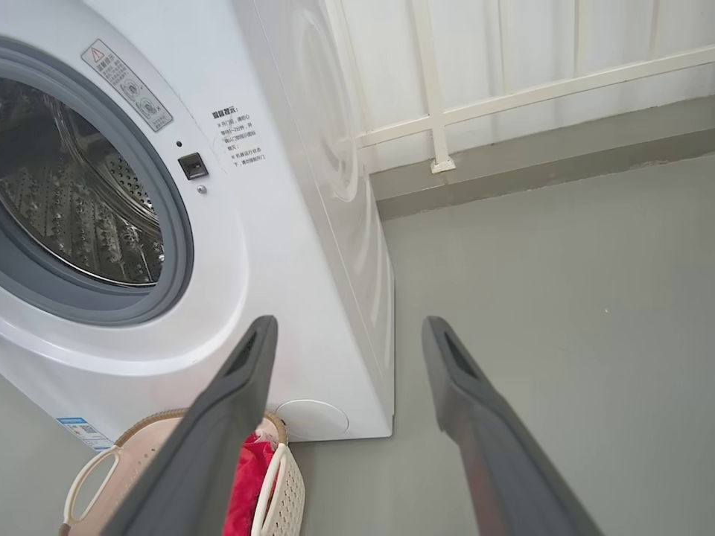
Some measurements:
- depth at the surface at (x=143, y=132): 33.3 centimeters
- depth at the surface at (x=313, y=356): 44.8 centimeters
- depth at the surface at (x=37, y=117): 63.3 centimeters
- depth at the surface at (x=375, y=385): 49.1 centimeters
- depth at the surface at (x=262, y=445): 45.6 centimeters
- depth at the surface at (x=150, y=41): 27.5 centimeters
